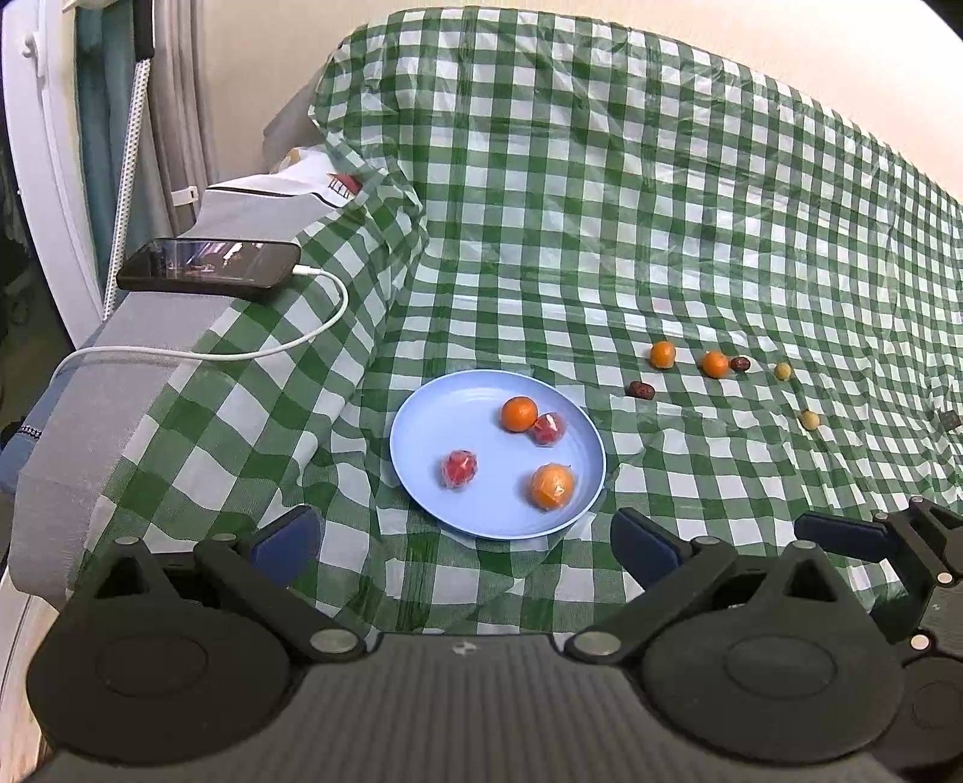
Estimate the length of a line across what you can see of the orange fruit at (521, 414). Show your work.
Physical span ≈ 3.6 cm
Edge pixels: (501, 414), (537, 414)
Span in pixels = 537 - 501 = 36 px
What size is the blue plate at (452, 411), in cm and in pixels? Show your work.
Physical span ≈ 19.7 cm
Edge pixels: (391, 454), (604, 454)
Span in pixels = 604 - 391 = 213 px
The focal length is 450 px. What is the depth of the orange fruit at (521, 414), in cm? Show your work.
Depth = focal length · physical span / span in pixels = 450 · 3.6 / 36 = 45.0 cm
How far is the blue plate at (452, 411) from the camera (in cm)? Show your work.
Depth = focal length · physical span / span in pixels = 450 · 19.7 / 213 = 41.6 cm
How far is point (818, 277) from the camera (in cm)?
62.3
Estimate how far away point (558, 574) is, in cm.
33.7
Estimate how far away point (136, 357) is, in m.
0.235
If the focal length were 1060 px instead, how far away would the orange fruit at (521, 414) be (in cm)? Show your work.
Depth = focal length · physical span / span in pixels = 1060 · 3.6 / 36 = 106.0 cm
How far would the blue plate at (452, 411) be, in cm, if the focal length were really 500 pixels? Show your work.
Depth = focal length · physical span / span in pixels = 500 · 19.7 / 213 = 46.2 cm
